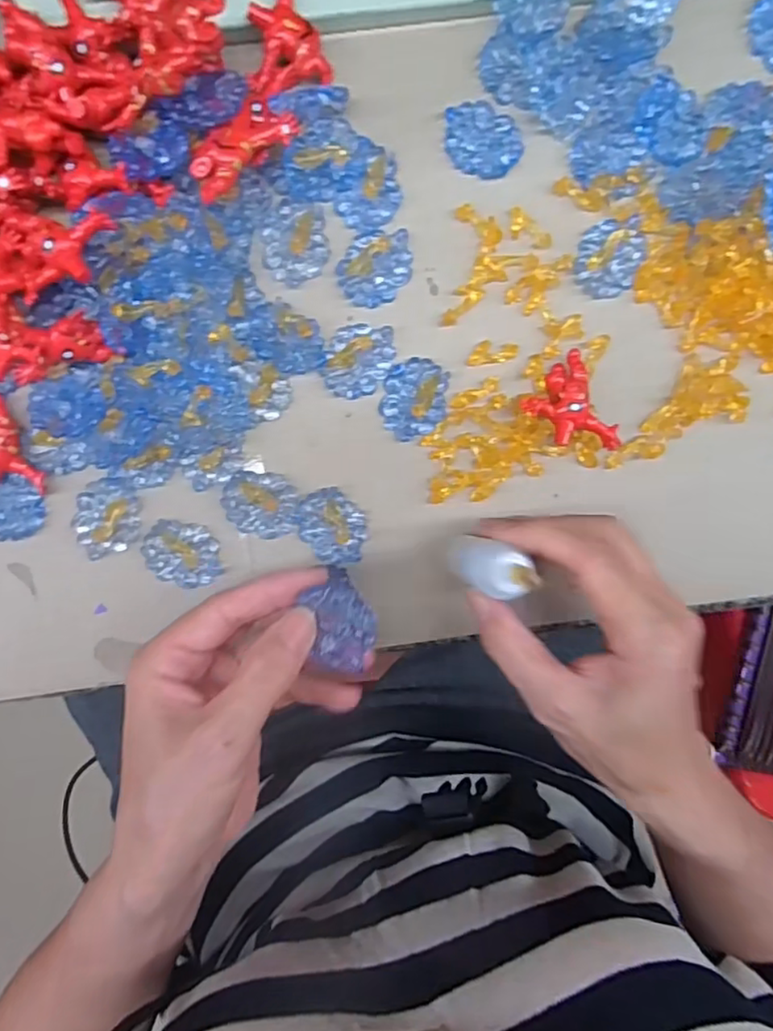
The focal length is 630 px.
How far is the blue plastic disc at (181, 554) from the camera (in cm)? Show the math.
Edges: (140, 552), (220, 552)
True size: about 3.9 cm
Apparent size = 220 - 140 = 80 px
Distance = focal length * true size / apparent size = 630 * 3.9 / 80 = 30.7 cm
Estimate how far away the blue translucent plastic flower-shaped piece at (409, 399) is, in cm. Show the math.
Edges: (412, 357), (412, 441)
True size: about 4.0 cm
Apparent size = 441 - 357 = 84 px
Distance = focal length * true size / apparent size = 630 * 4.0 / 84 = 30.0 cm
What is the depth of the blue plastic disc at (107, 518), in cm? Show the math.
Edges: (107, 477), (107, 556)
True size: about 3.8 cm
Apparent size = 556 - 477 = 79 px
Distance = focal length * true size / apparent size = 630 * 3.8 / 79 = 30.3 cm
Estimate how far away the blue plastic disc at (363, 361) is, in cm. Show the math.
Edges: (356, 324), (355, 399)
True size: about 3.6 cm
Apparent size = sqrt((356 - 355)^2 + (399 - 324)^2) = 75 px
Distance = focal length * true size / apparent size = 630 * 3.6 / 75 = 30.2 cm
